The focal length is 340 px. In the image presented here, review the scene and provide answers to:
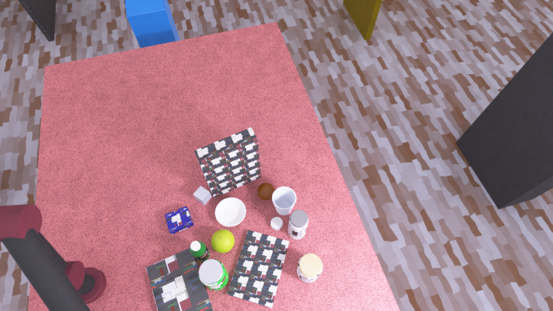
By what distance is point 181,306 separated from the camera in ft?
3.609

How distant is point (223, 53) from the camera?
5.539ft

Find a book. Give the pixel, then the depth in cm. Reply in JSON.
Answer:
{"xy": [258, 268], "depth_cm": 115.9}

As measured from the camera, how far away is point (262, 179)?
4.413 feet

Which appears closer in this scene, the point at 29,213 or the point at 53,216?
the point at 29,213

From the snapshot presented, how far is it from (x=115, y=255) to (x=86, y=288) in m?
0.142

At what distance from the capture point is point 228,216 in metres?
1.264

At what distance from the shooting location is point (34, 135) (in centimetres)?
228.9

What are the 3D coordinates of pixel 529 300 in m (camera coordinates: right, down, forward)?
(1.336, 0.766, 1.779)

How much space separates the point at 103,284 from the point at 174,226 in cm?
28.7

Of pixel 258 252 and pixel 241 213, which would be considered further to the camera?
pixel 241 213

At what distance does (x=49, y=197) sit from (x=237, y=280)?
80.8 centimetres

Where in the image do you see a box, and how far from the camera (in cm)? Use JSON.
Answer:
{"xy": [230, 161], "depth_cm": 113.9}

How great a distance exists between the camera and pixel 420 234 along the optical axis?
1953mm

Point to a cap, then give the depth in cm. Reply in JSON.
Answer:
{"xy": [276, 223], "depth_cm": 123.2}

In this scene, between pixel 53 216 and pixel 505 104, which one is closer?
pixel 53 216

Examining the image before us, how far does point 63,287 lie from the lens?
0.802 meters

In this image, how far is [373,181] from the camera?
6.962 feet

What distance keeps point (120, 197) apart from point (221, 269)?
1.763ft

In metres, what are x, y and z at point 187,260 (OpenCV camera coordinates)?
(-0.308, 0.366, 1.173)

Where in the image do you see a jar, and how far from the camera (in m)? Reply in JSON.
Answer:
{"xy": [309, 268], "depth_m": 1.076}
